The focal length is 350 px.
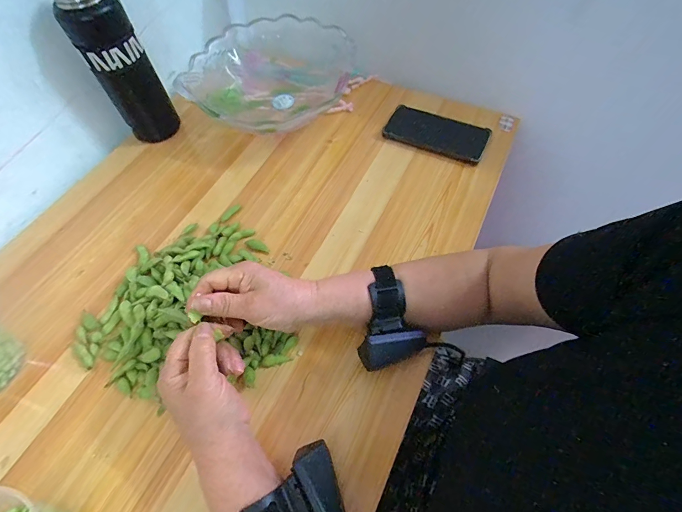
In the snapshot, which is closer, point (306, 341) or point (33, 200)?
point (306, 341)

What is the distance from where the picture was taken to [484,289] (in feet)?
1.197

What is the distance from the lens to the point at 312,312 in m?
0.342

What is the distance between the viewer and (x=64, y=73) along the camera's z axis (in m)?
0.507

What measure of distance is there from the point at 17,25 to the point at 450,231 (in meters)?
0.621

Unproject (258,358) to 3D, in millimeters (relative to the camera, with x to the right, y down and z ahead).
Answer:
(-93, 116, 401)

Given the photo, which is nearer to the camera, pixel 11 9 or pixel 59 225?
pixel 11 9

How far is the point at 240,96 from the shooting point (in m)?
0.645

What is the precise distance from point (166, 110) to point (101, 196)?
174mm

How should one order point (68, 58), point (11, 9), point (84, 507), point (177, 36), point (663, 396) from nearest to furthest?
point (663, 396), point (84, 507), point (11, 9), point (68, 58), point (177, 36)

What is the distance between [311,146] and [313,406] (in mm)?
406

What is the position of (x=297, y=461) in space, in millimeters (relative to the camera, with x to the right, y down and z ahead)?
(-38, 179, 308)

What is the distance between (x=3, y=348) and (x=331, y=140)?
50.6 cm

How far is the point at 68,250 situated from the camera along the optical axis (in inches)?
19.48

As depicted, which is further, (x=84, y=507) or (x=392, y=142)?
(x=392, y=142)

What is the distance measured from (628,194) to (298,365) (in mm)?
411

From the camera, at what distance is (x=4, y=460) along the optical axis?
1.203 ft

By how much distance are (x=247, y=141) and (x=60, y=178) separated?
29.1 centimetres

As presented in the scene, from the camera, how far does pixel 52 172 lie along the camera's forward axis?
536 millimetres

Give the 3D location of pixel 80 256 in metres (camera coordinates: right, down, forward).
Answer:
(-0.361, 0.000, 0.490)

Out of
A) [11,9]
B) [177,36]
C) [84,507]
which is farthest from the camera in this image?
[177,36]

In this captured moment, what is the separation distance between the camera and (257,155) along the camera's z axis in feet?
1.918

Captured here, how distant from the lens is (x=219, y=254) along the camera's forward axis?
0.478 metres
